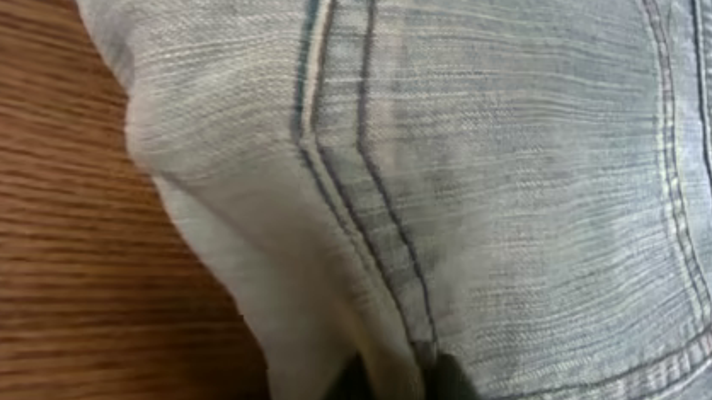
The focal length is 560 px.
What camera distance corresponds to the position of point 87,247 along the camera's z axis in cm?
11.4

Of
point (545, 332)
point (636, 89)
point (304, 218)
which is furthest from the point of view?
point (636, 89)

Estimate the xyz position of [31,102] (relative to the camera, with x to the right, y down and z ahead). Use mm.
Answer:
(-62, -19, 111)

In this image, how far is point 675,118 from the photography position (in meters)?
0.15

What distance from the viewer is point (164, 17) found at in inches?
3.73

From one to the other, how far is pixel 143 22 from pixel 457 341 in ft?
0.27

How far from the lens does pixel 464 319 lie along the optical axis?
11.0cm

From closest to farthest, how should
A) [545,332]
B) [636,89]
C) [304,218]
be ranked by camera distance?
1. [304,218]
2. [545,332]
3. [636,89]

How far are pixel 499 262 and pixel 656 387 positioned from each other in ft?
0.20

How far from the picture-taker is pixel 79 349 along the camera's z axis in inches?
4.39

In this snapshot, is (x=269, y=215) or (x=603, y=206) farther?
(x=603, y=206)

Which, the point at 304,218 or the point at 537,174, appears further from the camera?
the point at 537,174

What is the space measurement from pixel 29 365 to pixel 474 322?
0.08 metres

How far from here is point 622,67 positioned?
145mm

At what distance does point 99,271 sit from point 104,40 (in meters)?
0.04

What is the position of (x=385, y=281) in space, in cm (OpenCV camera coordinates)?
(0.6, 1.5, 10.1)

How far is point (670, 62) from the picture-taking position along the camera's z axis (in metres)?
0.16

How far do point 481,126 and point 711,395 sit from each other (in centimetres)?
10.4

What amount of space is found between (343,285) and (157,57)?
0.162 ft

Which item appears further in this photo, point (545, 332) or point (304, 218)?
point (545, 332)

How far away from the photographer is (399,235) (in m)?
0.10

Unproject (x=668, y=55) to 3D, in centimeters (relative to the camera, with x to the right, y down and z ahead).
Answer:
(9.4, -4.3, 15.6)

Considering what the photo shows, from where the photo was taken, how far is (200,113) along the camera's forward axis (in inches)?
3.67
